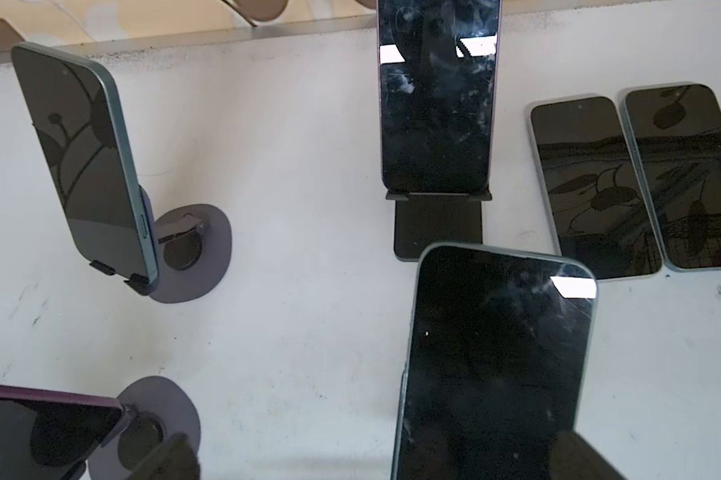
- If someone slid the dark phone seen at (602, 229) over to the round purple stand seen at (158, 407), would it travel up or down in the frame?
- down
- To bring the round purple stand seen at (158, 407) to the dark phone seen at (602, 229), should the robot move it toward the left or the right side of the image?
- right
